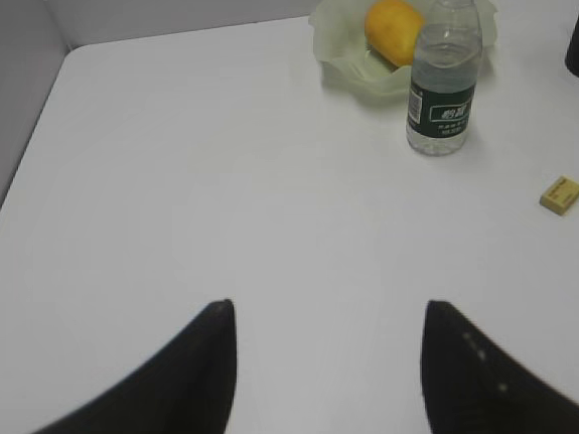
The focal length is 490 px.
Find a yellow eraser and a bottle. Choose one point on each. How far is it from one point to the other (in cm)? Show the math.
Yellow eraser: pixel (561, 195), depth ≈ 42.8 cm
Bottle: pixel (447, 60), depth ≈ 41.2 cm
Offset across the image ≈ 15.1 cm
Depth offset = 42.8 - 41.2 = 1.6 cm
Total distance = sqrt(offset across the image^2 + depth offset^2) = sqrt(15.1^2 + 1.6^2) = 15.2 cm
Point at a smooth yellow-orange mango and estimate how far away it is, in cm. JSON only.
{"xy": [393, 24], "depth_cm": 55.9}
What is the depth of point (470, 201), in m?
0.447
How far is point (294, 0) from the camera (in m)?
0.670
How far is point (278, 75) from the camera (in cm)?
60.1
